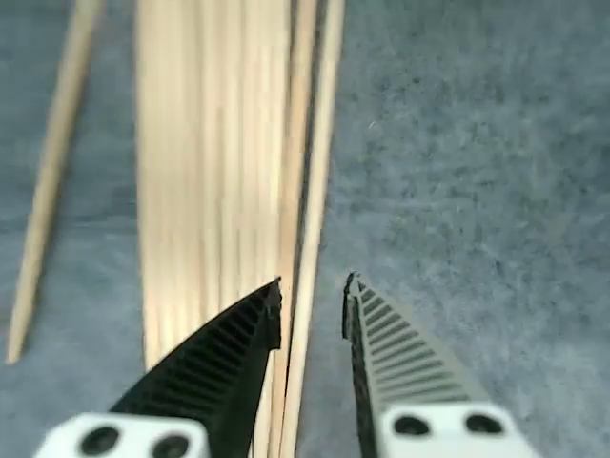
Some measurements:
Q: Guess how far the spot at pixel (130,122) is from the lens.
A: Depth: 6.0 in.
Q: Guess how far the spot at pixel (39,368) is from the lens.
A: Depth: 6.7 in.
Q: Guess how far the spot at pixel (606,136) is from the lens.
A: Depth: 5.4 in.
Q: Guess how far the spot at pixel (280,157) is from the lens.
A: Depth: 5.7 in.
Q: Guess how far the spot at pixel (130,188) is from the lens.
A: Depth: 6.2 in.
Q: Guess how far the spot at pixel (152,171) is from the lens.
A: Depth: 6.1 in.
